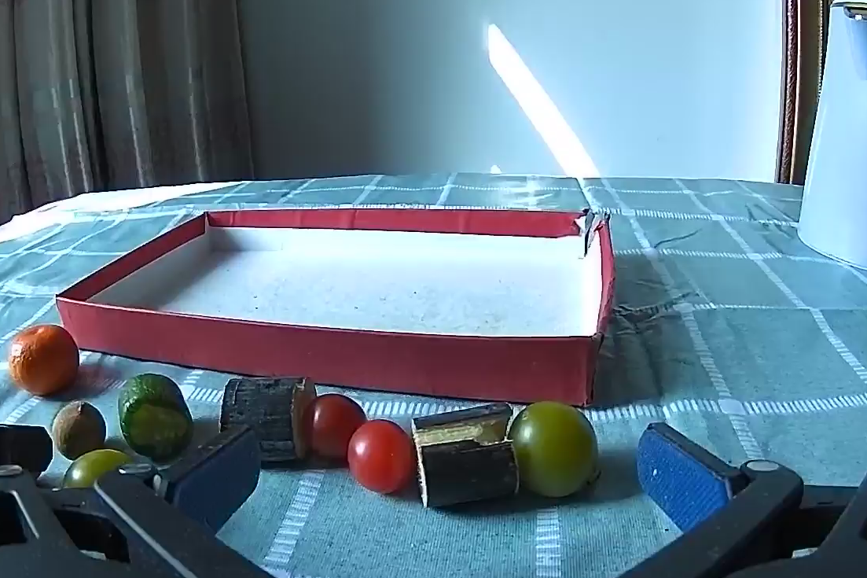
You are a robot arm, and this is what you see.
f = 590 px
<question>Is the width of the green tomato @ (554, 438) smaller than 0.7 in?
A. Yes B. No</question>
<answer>B</answer>
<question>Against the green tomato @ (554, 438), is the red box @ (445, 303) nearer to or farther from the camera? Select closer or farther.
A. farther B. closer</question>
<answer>A</answer>
